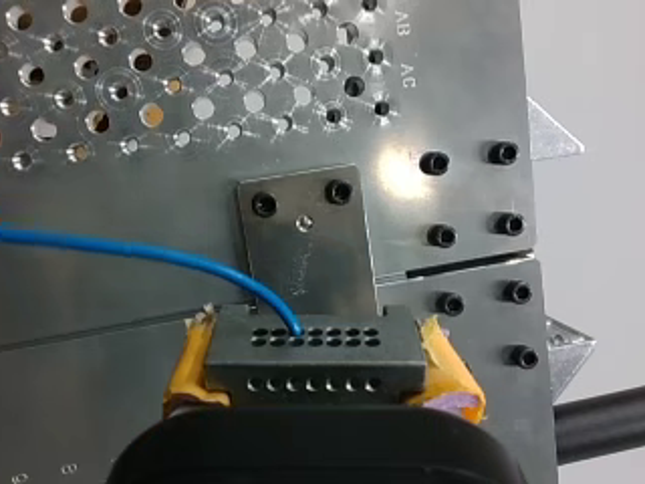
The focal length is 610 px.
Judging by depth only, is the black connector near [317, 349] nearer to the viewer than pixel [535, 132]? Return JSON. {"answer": true}
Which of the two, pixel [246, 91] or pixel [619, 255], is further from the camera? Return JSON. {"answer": "pixel [619, 255]"}
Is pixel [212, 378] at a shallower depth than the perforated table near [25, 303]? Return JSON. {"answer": true}
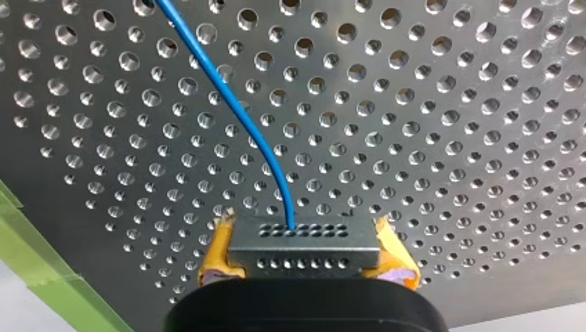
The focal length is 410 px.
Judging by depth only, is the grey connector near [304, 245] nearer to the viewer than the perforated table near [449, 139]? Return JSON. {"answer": true}
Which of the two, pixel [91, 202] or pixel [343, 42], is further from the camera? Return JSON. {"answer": "pixel [91, 202]"}
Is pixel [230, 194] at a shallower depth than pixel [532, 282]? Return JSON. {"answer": true}
